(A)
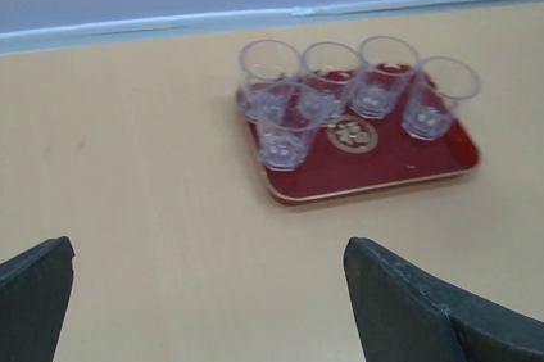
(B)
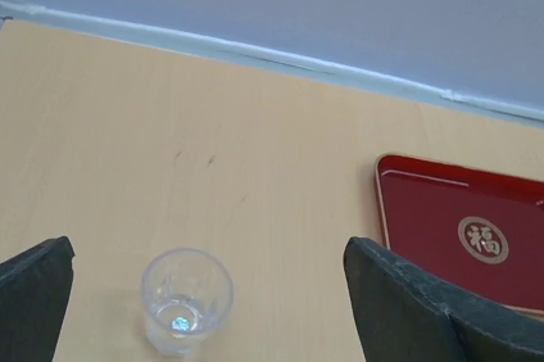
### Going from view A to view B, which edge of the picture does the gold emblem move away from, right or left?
left

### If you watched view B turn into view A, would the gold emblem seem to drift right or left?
left

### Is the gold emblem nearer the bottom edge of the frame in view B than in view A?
yes

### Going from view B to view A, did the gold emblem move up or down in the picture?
up

